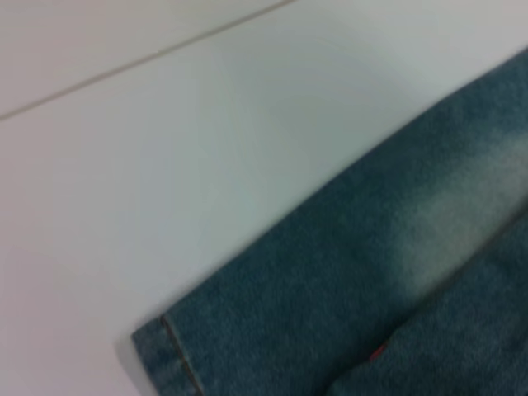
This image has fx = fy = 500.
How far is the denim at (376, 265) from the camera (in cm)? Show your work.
True size ≈ 7.6 cm
Edges: (319, 191), (414, 314)
Size in the image = √((414 - 319)² + (314 - 191)²) = 155 px
Distance from the camera = focal length × true size / size in the image = 500 × 7.6 / 155 = 24.5 cm
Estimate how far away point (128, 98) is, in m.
0.287
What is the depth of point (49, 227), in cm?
24.6
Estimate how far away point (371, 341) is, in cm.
23.1
